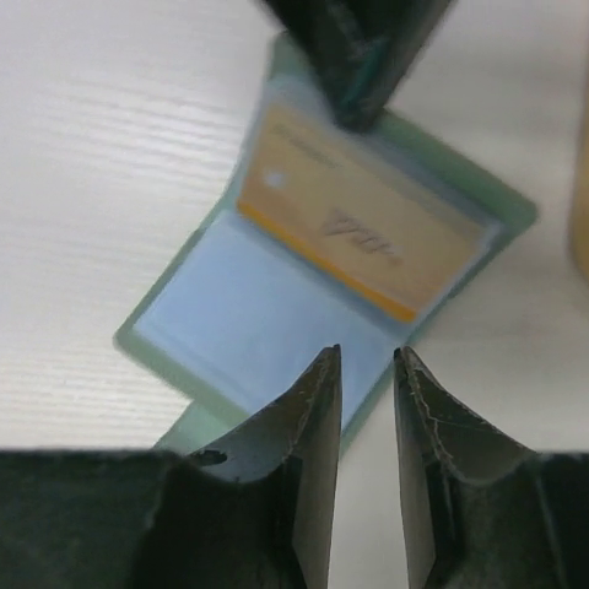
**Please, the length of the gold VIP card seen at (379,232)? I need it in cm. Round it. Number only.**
9

